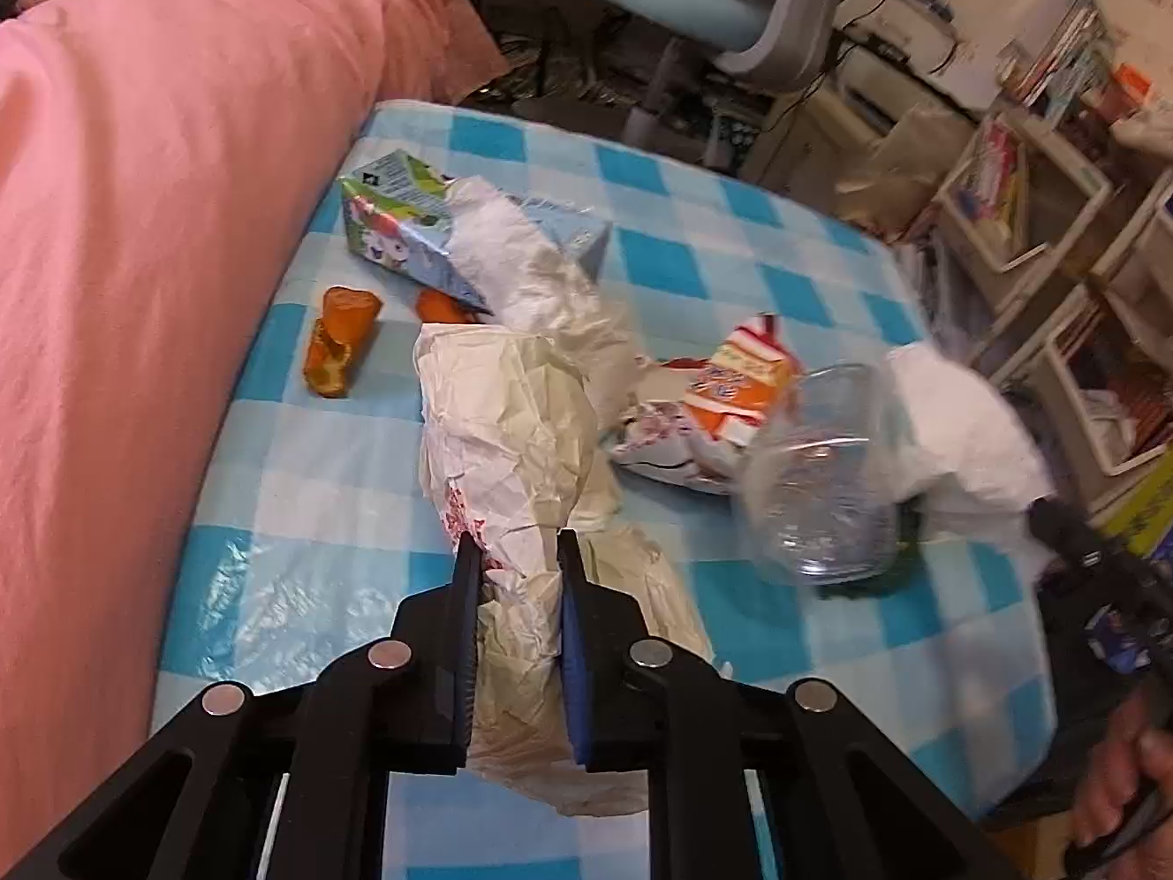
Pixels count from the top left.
Side to side, the width of the orange wrapper is about 2.2 centimeters.
Measured in 3D, the distance from the blue-and-white checked cloth near (727, 245) to the crumpled white paper bag near (515, 439) is 31.9 centimeters.
In the depth comparison of the crumpled white paper bag and the orange wrapper, the closer one is the crumpled white paper bag.
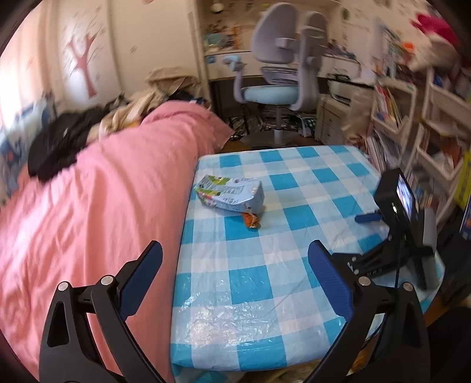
Measured in 3D, the distance from the desk chair near (280, 74) to the orange wrapper near (251, 219) is 68.9 centimeters.
In the depth comparison of the orange wrapper and the desk chair, the closer one is the orange wrapper.
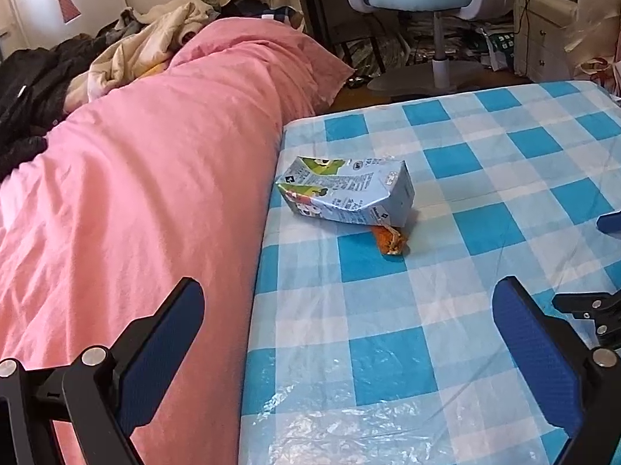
Measured in 3D, the distance from the pink bed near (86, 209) to the counter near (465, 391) is 42.2 centimeters.
In the depth comparison of the counter and the small orange wrapper, the closer one is the counter.
